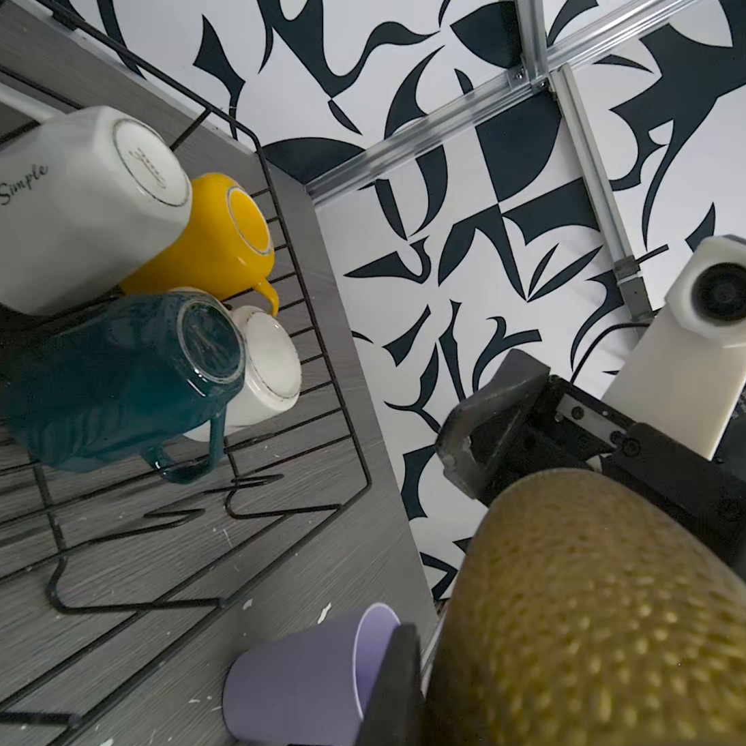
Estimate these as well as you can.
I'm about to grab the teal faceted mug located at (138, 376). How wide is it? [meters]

about 0.129 meters

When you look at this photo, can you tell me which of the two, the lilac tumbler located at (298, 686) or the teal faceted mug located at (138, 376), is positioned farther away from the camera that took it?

the lilac tumbler

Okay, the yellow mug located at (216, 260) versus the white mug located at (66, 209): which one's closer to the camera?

the white mug

